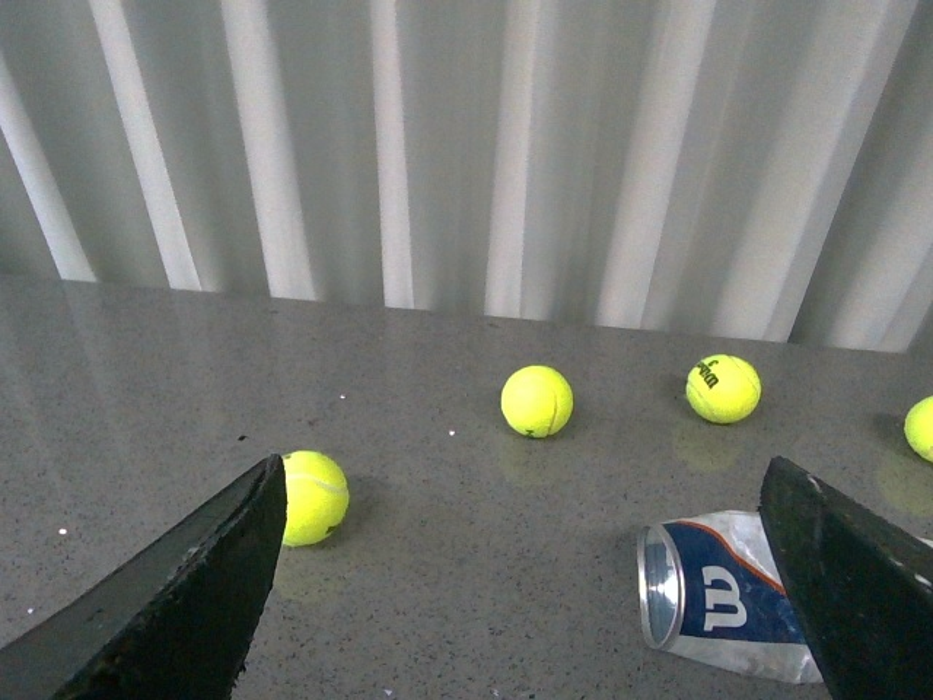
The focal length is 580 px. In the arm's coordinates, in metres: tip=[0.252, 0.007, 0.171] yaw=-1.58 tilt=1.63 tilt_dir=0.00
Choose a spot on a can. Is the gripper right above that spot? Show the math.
Can: pixel (715, 601)
Spot straight below the gripper: below the picture
Offset right in the picture ≈ 0.148 m
Offset up in the picture ≈ 0.169 m
Picture right, in the arm's axes = (cos(yaw), sin(yaw)) = (cos(-1.58), sin(-1.58)) = (-0.009, -1.000)
Picture up, in the arm's axes = (-sin(yaw), cos(yaw)) = (1.000, -0.009)
Move = offset right · picture right + offset up · picture up = 0.148 · (-0.009, -1.000) + 0.169 · (1.000, -0.009) = (0.168, -0.150) m
Goal = tip + move = (0.252, 0.007) + (0.168, -0.150) = (0.420, -0.143) m
Length of the move = √(0.168² + (-0.150)²) = 0.225 m
Lined up (within 0.02 m)? 0.225 ≥ 0.02, so no
